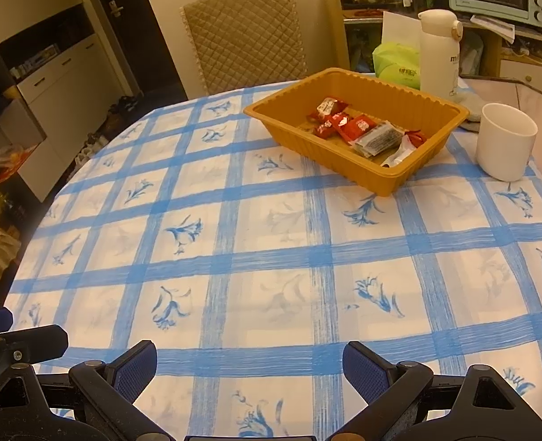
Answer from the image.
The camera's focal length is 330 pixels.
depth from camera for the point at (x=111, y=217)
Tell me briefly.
Approximately 48.6 centimetres.
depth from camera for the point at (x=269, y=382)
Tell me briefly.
Approximately 26.4 centimetres.
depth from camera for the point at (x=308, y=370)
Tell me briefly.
Approximately 26.6 centimetres.
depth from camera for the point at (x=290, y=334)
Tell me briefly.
Approximately 29.4 centimetres.
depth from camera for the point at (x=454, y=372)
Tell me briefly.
Approximately 23.3 centimetres.
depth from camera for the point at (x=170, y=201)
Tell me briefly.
Approximately 47.6 centimetres.
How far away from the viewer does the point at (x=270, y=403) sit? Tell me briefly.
Roughly 25.1 centimetres from the viewpoint.
